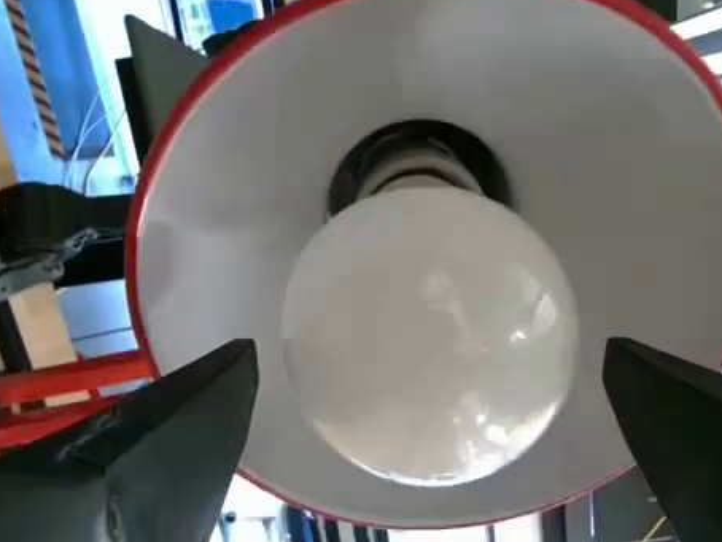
**Which way in the onboard image, up or down, gets the tool pointing at the lightbulb at x=431, y=315? Answer in JSON.**
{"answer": "up"}

**What is the distance between the camera and the lightbulb at x=431, y=315? (Unit: m) Answer in JSON.**
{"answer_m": 0.101}

